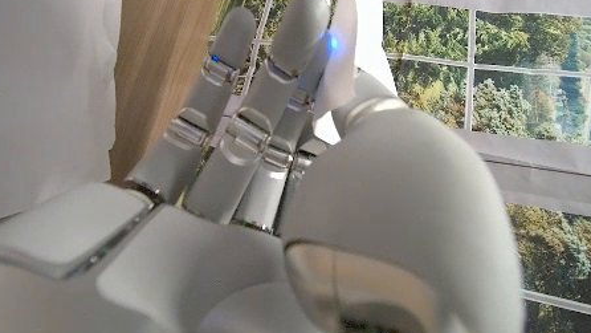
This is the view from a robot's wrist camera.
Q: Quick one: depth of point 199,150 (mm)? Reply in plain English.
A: That's 112 millimeters.
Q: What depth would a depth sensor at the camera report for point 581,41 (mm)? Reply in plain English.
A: Looks like 500 millimeters.
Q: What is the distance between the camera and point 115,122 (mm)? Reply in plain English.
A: About 356 millimeters from the camera.
